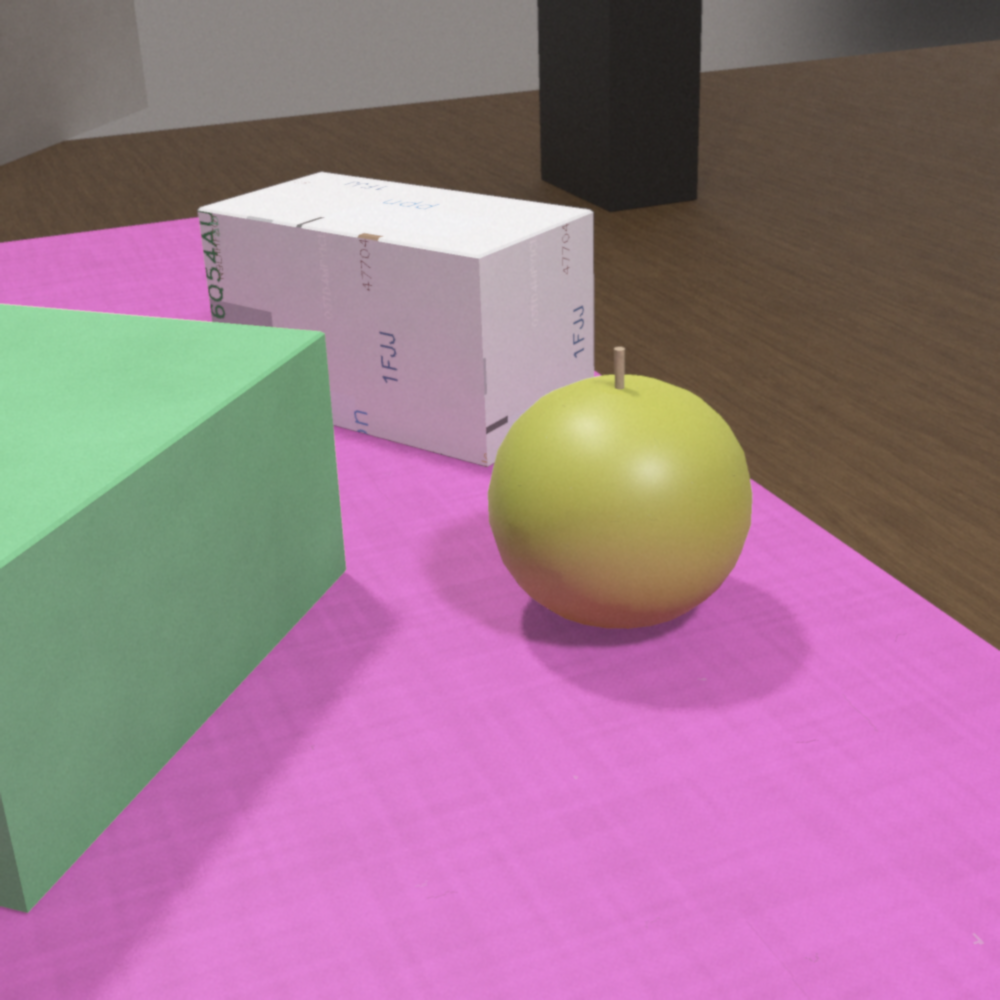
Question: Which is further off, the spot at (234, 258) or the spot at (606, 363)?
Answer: the spot at (606, 363)

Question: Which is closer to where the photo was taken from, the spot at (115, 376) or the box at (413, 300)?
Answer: the spot at (115, 376)

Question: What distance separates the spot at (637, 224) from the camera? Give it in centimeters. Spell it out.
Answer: three hundred forty-one centimetres

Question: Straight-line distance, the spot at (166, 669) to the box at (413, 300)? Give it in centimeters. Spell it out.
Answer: eighteen centimetres

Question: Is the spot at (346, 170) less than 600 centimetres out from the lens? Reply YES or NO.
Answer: YES

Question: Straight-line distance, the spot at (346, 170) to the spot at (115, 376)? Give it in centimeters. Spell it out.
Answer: three hundred eighty-five centimetres

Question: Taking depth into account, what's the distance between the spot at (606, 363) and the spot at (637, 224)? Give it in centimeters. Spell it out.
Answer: ninety-seven centimetres

